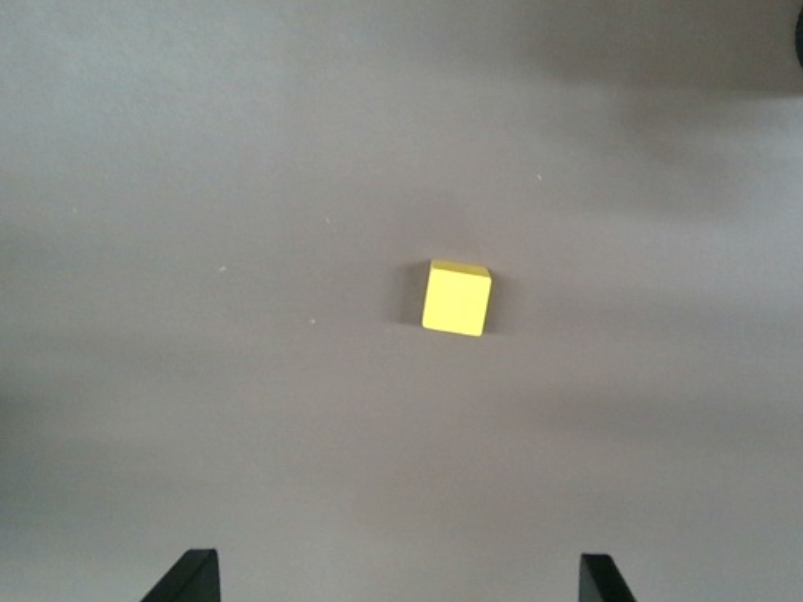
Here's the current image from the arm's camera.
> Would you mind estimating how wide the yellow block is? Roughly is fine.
approx. 2 in
